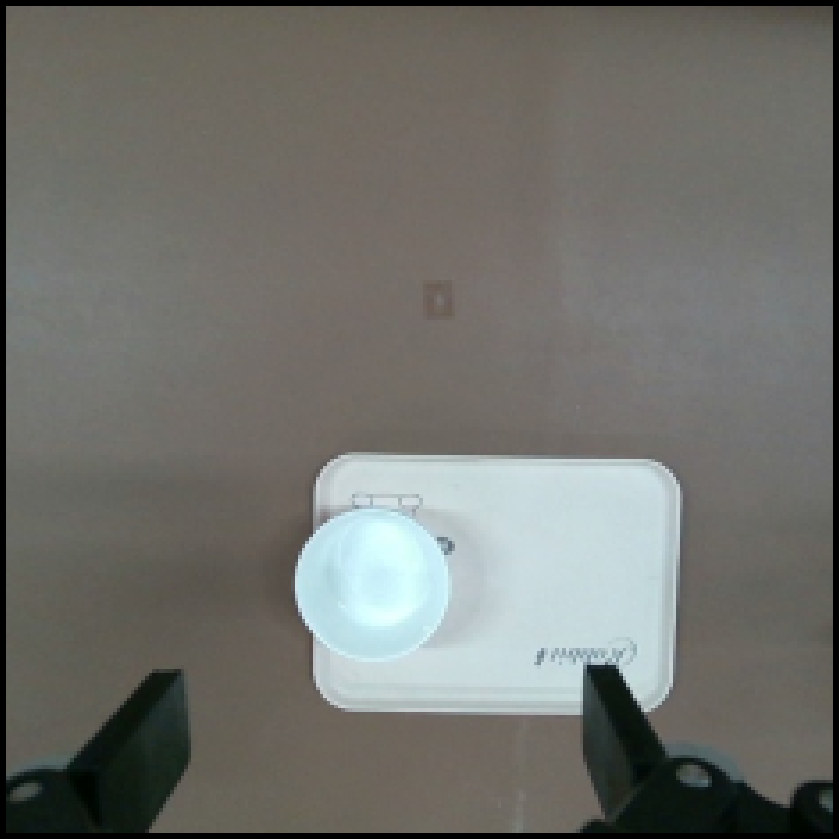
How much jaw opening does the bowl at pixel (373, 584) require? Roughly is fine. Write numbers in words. twelve centimetres
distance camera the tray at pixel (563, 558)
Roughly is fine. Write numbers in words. fifty-seven centimetres
